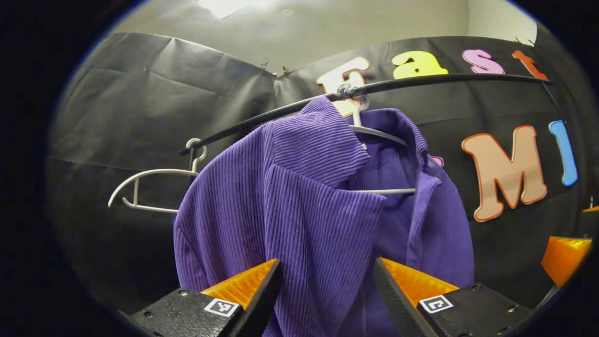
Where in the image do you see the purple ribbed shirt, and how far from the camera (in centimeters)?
(315, 217), 14.7 cm
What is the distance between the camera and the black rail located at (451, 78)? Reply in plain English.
Close to 18.1 cm.
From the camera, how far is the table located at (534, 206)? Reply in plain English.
This photo doesn't show any table.
